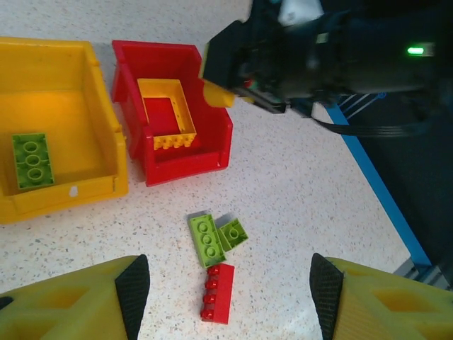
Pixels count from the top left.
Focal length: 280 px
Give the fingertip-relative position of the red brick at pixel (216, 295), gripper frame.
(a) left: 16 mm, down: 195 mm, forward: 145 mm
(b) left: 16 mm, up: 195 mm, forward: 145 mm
(a)
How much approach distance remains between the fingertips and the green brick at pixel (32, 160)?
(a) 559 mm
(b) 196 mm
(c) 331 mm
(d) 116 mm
(b)
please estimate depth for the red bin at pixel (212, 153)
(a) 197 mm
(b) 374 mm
(b)
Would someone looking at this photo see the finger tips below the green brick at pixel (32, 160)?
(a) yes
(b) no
(a)
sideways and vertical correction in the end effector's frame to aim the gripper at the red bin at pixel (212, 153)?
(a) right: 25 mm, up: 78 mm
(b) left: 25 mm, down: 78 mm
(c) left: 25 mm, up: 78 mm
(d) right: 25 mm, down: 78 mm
(b)
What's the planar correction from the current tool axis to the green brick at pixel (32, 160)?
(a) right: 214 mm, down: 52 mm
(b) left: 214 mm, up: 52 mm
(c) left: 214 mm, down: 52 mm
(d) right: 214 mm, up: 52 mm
(c)
